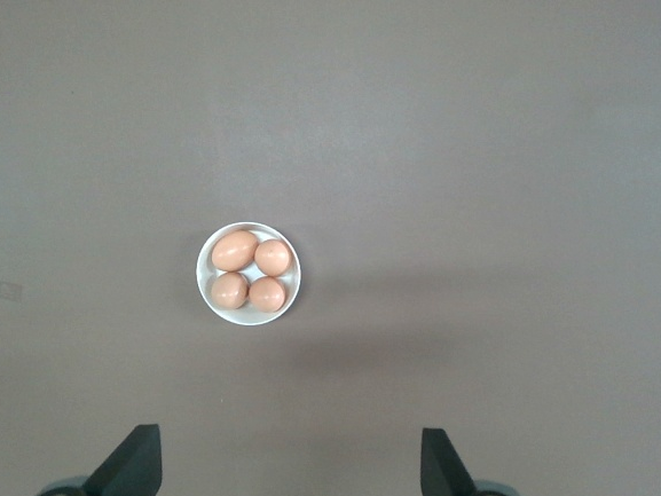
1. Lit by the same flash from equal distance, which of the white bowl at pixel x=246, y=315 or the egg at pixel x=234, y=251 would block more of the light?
the white bowl
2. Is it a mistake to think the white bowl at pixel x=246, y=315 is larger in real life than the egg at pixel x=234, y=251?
no
